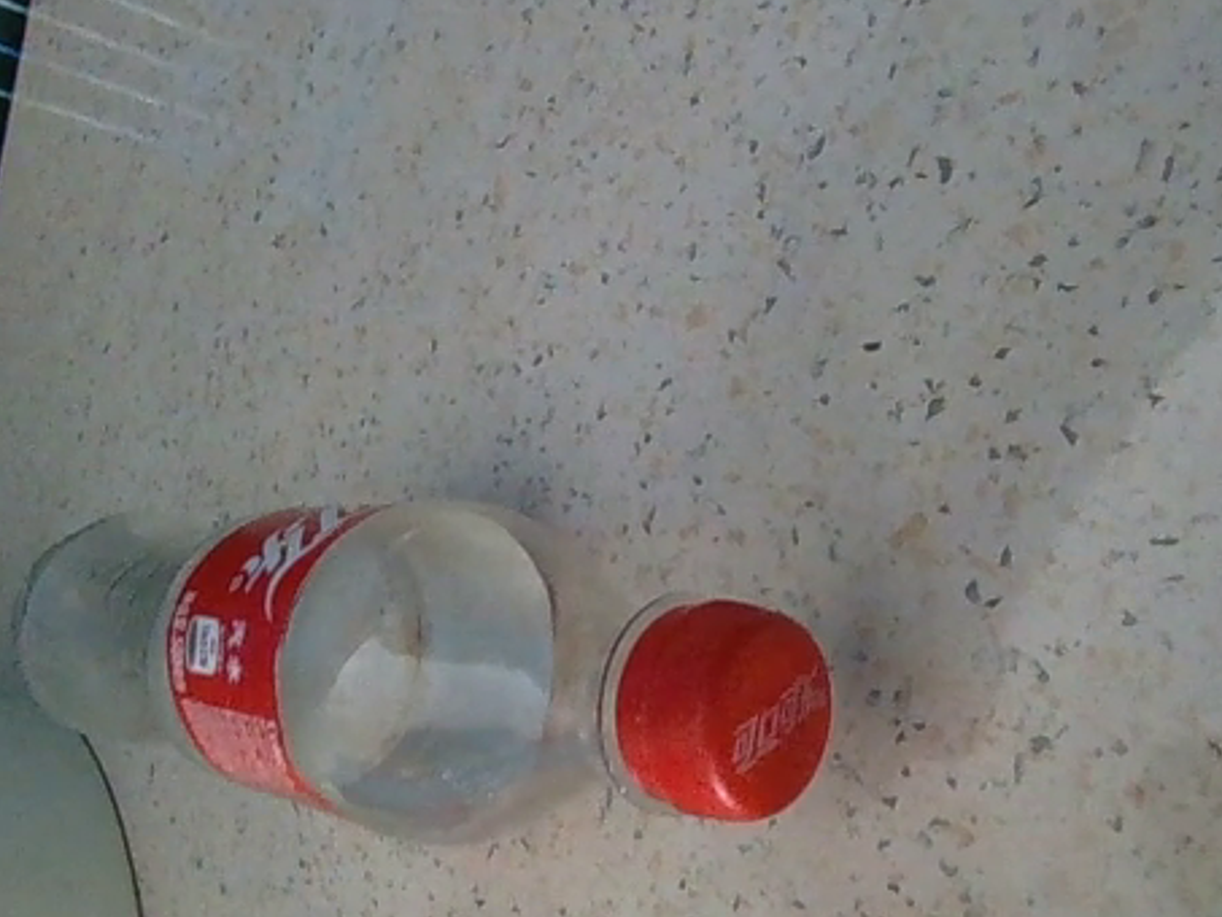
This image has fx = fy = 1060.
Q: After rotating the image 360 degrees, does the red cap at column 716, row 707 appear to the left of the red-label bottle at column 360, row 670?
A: no
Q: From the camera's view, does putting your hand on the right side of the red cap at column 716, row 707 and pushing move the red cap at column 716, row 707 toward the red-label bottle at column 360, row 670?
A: yes
